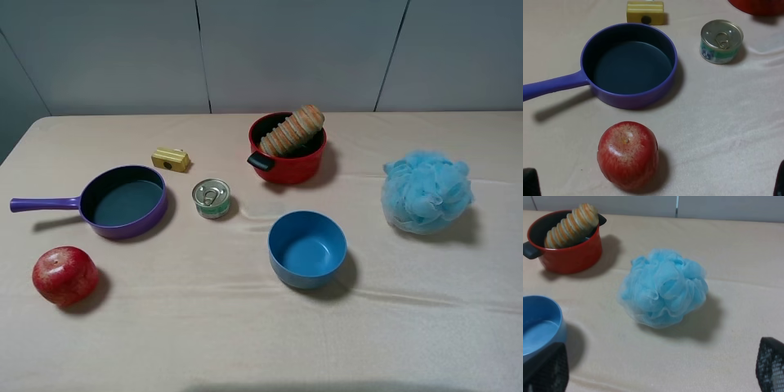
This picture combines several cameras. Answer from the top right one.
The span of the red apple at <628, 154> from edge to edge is 7 cm.
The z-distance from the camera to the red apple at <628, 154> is 32 cm.
